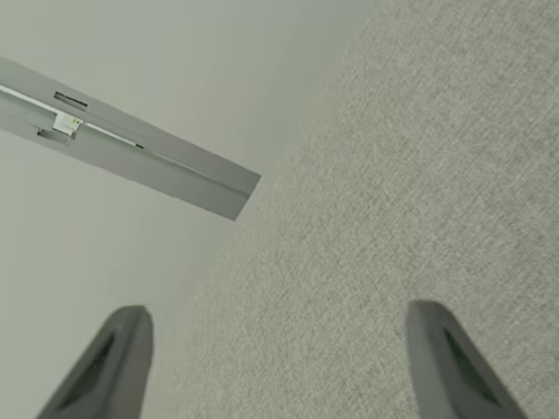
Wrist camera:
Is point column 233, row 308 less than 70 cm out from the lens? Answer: Yes.
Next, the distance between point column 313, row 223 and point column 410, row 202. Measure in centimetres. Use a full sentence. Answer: The straight-line distance between point column 313, row 223 and point column 410, row 202 is 7.8 cm.
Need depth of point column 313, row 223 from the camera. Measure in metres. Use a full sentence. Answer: Measured from the camera, point column 313, row 223 is 0.323 m away.
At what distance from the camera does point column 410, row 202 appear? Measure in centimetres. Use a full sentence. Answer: The camera is separated from point column 410, row 202 by 25.4 cm.
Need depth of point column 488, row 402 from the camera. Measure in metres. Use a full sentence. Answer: Point column 488, row 402 appears at a camera distance of 0.084 m.
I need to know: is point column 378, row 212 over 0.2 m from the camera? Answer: Yes.
